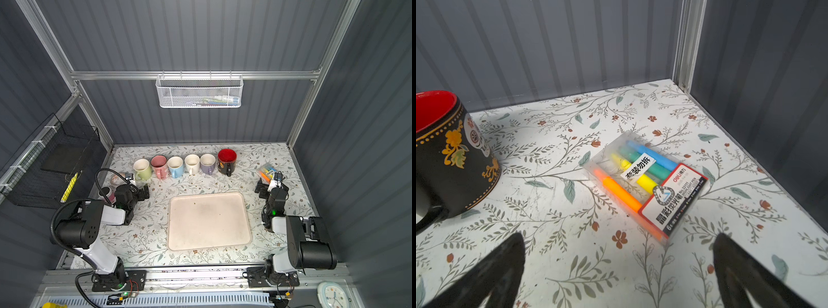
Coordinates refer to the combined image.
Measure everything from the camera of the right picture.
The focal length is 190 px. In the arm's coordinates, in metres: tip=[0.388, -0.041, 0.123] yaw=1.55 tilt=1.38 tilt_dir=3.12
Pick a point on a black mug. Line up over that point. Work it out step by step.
Black mug: at (417, 151)
Going straight down, the gripper lands at: (622, 307)
Gap right in the image ~ -0.192 m
Gap up in the image ~ 0.093 m
Image right, in the arm's axes = (cos(yaw), sin(yaw)) = (cos(1.55), sin(1.55)) = (0.021, 1.000)
Image up, in the arm's axes = (-sin(yaw), cos(yaw)) = (-1.000, 0.021)
Move = gap right * image right + gap up * image up = -0.192 * (0.021, 1.000) + 0.093 * (-1.000, 0.021) = (-0.097, -0.190) m
Target = tip + move = (0.388, -0.041) + (-0.097, -0.190) = (0.291, -0.231) m
Length of the move = sqrt((-0.097)**2 + (-0.190)**2) = 0.213 m
Already lined up (within 0.02 m)? 0.213 >= 0.02, so no
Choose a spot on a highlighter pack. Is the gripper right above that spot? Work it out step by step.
Highlighter pack: at (648, 181)
Going straight down, the gripper lands at: (622, 307)
Gap right in the image ~ 0.036 m
Gap up in the image ~ 0.110 m
Image right, in the arm's axes = (cos(yaw), sin(yaw)) = (cos(1.55), sin(1.55)) = (0.021, 1.000)
Image up, in the arm's axes = (-sin(yaw), cos(yaw)) = (-1.000, 0.021)
Move = gap right * image right + gap up * image up = 0.036 * (0.021, 1.000) + 0.110 * (-1.000, 0.021) = (-0.109, 0.038) m
Target = tip + move = (0.388, -0.041) + (-0.109, 0.038) = (0.279, -0.003) m
Length of the move = sqrt((-0.109)**2 + 0.038**2) = 0.115 m
Lined up (within 0.02 m)? 0.115 >= 0.02, so no
